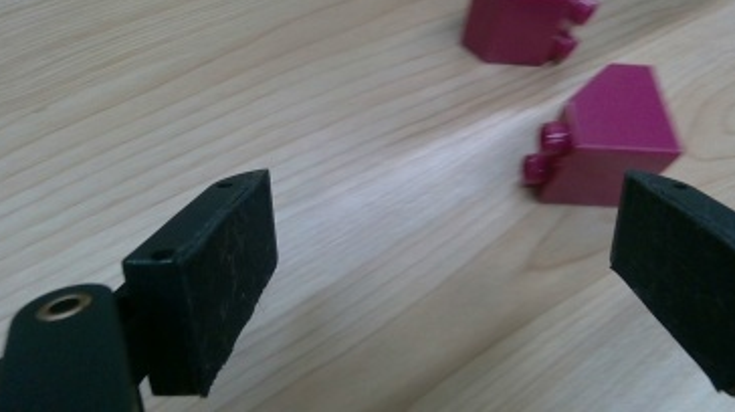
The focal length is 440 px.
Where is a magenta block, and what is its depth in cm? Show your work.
Location: (610, 136)
Edge pixels: (543, 201), (660, 95)
Size in pixels = √((660 − 543)² + (201 − 95)²) = 158 px
Real size ≈ 4.4 cm
Distance = focal length × real size / size in pixels = 440 × 4.4 / 158 = 12.3 cm
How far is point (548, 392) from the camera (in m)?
0.110
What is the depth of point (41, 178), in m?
0.131
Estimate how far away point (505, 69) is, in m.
0.167
